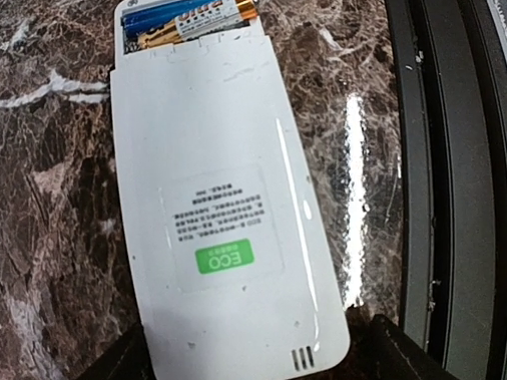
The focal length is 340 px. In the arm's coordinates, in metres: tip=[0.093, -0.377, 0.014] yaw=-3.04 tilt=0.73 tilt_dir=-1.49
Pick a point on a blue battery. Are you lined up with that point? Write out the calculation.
Blue battery: at (140, 22)
Where the gripper would land if lowered vertically: (262, 336)
Error right in the image ≈ -0.042 m
Error up in the image ≈ 0.104 m
Image right, in the arm's axes = (cos(yaw), sin(yaw)) = (cos(-3.04), sin(-3.04)) = (-0.995, -0.101)
Image up, in the arm's axes = (-sin(yaw), cos(yaw)) = (0.101, -0.995)
Move = error right × image right + error up × image up = -0.042 × (-0.995, -0.101) + 0.104 × (0.101, -0.995) = (0.052, -0.099) m
New position = tip + move = (0.093, -0.377) + (0.052, -0.099) = (0.145, -0.476) m
Distance to move = √(0.052² + (-0.099)²) = 0.112 m
Lined up (within 0.02 m)? 0.112 ≥ 0.02, so no
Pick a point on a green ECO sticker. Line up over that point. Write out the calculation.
Green ECO sticker: at (234, 254)
Where the gripper would land if lowered vertically: (262, 336)
Error right in the image ≈ -0.007 m
Error up in the image ≈ 0.025 m
Image right, in the arm's axes = (cos(yaw), sin(yaw)) = (cos(-3.04), sin(-3.04)) = (-0.995, -0.101)
Image up, in the arm's axes = (-sin(yaw), cos(yaw)) = (0.101, -0.995)
Move = error right × image right + error up × image up = -0.007 × (-0.995, -0.101) + 0.025 × (0.101, -0.995) = (0.009, -0.024) m
New position = tip + move = (0.093, -0.377) + (0.009, -0.024) = (0.102, -0.401) m
Distance to move = √(0.009² + (-0.024)²) = 0.026 m
Lined up before the move (within 0.02 m)? 0.026 ≥ 0.02, so no
